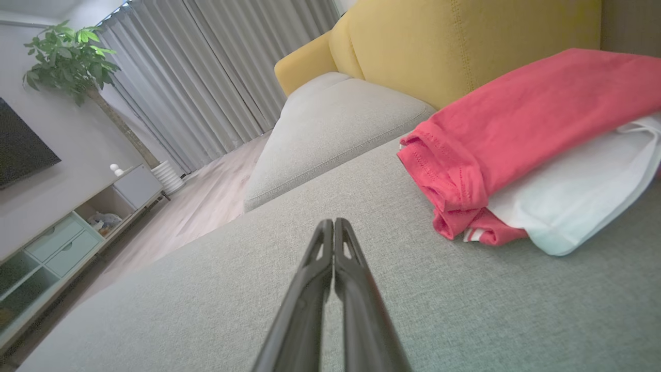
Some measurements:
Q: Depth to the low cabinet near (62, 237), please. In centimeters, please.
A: Maybe 171.5 cm.
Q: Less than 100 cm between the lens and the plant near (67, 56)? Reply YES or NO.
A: NO.
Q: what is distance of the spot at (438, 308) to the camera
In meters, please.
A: Roughly 0.164 m from the viewpoint.
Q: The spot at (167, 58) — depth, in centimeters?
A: About 306.1 cm.
